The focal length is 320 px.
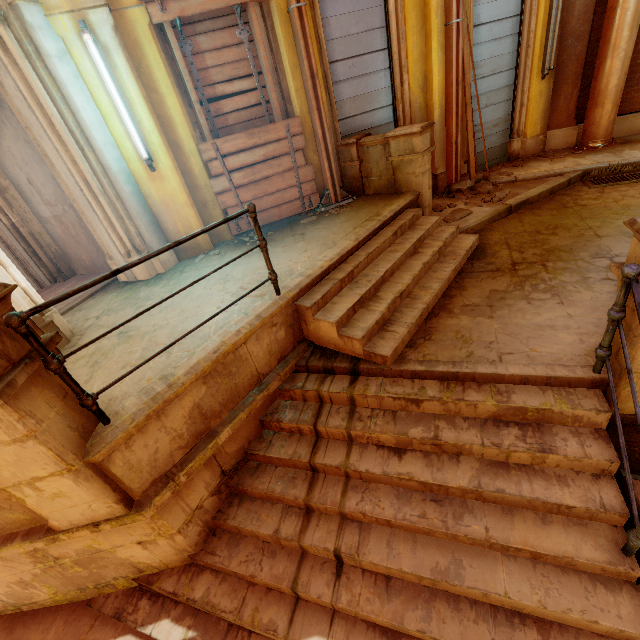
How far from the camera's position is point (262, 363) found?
11.2ft

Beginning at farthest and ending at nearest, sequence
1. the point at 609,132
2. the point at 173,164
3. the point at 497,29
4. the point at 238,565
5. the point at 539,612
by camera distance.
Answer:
the point at 609,132, the point at 497,29, the point at 173,164, the point at 238,565, the point at 539,612

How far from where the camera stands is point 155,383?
2.71 metres

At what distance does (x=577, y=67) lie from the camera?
261 inches

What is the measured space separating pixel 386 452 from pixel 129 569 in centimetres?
285

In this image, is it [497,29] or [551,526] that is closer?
[551,526]

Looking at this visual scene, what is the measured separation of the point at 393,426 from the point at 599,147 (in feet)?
25.6

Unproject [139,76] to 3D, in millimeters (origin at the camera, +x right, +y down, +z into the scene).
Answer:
(-2461, -3320, 4363)

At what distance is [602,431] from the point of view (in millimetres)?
2590

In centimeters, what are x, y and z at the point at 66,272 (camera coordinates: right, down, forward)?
(-472, -88, 596)

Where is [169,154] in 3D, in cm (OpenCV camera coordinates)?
(-221, -243, 470)

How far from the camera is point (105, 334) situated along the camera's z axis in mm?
2283

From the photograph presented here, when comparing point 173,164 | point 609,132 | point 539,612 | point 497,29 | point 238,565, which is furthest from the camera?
point 609,132

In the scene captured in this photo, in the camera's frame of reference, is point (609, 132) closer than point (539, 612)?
No

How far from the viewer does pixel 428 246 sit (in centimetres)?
464

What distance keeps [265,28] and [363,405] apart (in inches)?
220

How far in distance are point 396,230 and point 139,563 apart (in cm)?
497

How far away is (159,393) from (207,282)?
6.93ft

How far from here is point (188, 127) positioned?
190 inches

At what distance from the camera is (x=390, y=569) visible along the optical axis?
8.63ft

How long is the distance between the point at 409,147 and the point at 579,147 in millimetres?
4662

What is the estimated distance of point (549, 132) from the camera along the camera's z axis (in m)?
7.33

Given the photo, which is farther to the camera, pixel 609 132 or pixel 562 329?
pixel 609 132
